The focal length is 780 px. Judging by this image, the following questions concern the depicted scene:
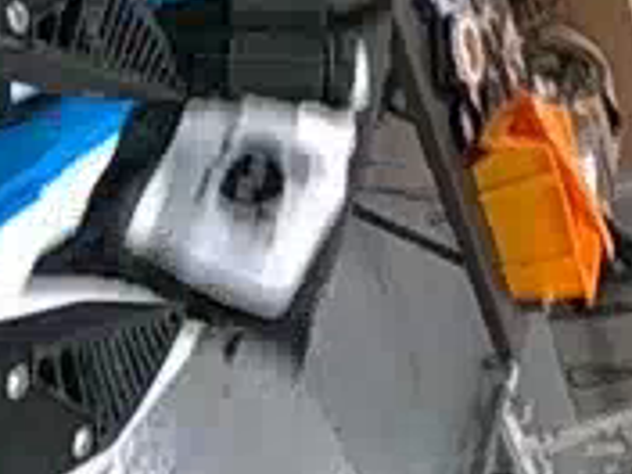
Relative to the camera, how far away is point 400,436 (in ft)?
8.724

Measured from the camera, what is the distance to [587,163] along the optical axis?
5.022ft

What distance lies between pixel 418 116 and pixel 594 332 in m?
3.929

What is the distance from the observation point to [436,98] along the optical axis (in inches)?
50.03

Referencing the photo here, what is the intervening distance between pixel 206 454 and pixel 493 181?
0.952 meters

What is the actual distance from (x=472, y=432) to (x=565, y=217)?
2.122m

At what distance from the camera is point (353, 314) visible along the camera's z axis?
2.517m

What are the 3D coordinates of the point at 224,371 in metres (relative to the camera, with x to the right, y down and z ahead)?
(-0.209, 0.319, 1.935)

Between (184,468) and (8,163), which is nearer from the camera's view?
(8,163)

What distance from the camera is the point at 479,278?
1.365 meters

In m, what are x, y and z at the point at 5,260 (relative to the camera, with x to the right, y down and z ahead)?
(-0.179, 0.013, 0.488)

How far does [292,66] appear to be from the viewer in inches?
11.40

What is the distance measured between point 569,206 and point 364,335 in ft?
4.322

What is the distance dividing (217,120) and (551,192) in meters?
1.082

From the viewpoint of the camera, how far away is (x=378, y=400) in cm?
256.7

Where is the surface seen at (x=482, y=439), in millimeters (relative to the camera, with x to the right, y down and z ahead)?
(694, 836, 3194)

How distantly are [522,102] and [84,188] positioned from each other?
927mm

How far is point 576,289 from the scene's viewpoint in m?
1.358

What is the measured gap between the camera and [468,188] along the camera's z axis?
132.8cm
